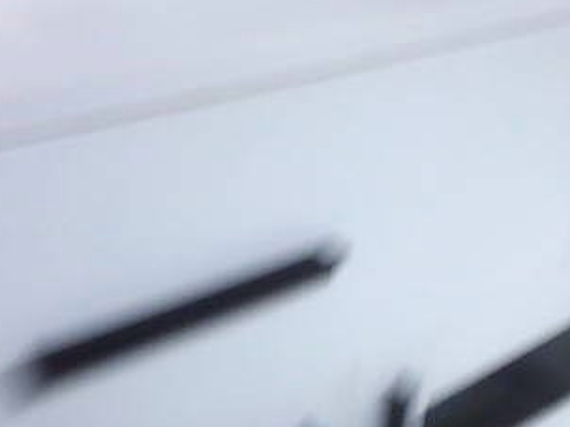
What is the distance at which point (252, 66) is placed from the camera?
33.5cm

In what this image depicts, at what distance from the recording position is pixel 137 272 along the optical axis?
0.351m

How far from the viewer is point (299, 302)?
420mm

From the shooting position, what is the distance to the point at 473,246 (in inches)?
19.29

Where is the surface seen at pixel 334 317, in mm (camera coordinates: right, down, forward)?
(26, 54, 443)

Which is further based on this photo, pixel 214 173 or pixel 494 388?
pixel 494 388

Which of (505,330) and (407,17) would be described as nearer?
(407,17)

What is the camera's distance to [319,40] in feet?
1.141

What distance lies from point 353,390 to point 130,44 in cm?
26.0

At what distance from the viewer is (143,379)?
384mm

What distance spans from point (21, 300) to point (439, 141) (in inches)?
8.19

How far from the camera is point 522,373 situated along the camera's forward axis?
0.624m

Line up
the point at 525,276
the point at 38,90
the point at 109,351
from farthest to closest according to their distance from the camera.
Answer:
the point at 525,276 > the point at 109,351 > the point at 38,90

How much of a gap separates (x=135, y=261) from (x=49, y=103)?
0.077 m

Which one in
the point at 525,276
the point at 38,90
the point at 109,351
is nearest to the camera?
the point at 38,90

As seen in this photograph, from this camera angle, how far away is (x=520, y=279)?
545 mm

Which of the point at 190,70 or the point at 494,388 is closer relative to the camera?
the point at 190,70

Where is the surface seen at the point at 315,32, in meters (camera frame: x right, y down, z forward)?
(0.013, -0.071, 0.346)

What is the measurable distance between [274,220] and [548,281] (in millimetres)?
269

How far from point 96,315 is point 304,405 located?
0.160 m

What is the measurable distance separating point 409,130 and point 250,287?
10.7 centimetres

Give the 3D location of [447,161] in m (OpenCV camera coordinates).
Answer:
(0.083, -0.027, 0.434)

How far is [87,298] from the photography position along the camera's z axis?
1.125ft
